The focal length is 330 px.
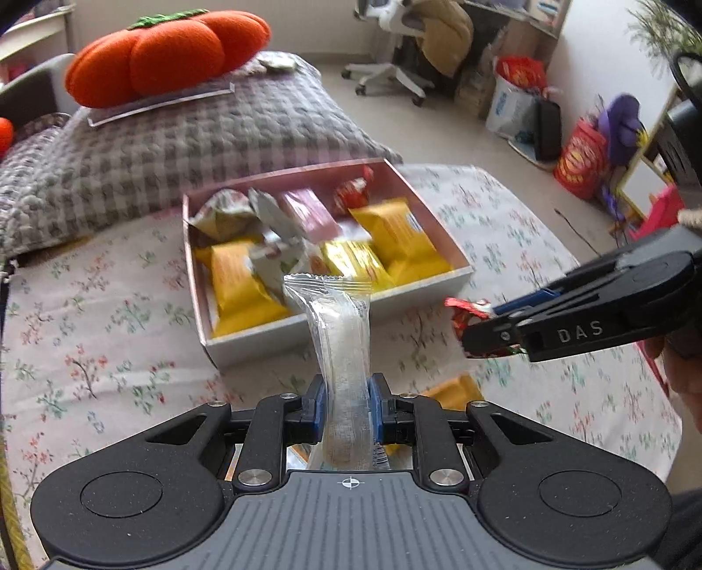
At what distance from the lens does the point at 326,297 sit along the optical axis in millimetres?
155

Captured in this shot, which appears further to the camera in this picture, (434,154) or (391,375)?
(434,154)

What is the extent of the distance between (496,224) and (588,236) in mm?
1011

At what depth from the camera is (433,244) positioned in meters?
0.345

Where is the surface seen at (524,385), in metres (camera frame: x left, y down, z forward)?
(-0.172, 0.082, 0.289)

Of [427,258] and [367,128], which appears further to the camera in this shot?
[367,128]

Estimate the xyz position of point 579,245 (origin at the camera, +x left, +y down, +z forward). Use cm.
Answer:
(-87.3, -22.1, 102.5)

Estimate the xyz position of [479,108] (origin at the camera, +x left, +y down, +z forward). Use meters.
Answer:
(-0.735, -1.127, 1.552)

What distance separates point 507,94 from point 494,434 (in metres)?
1.816

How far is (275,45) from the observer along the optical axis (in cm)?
164.3

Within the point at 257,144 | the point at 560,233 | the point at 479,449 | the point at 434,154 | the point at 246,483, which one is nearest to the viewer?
the point at 246,483

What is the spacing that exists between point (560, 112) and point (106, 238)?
198.6cm

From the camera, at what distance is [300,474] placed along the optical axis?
0.207ft

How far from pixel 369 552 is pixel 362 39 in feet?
8.576

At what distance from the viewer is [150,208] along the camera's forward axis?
1.144ft

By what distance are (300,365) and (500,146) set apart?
1635 millimetres

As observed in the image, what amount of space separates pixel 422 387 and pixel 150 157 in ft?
1.329

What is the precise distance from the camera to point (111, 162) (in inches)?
11.89

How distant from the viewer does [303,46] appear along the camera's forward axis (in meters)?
1.724

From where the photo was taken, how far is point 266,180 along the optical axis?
1.143ft

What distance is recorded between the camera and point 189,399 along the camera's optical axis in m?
0.240

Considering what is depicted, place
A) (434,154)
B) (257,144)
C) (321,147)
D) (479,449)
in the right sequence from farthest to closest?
(434,154) → (321,147) → (257,144) → (479,449)
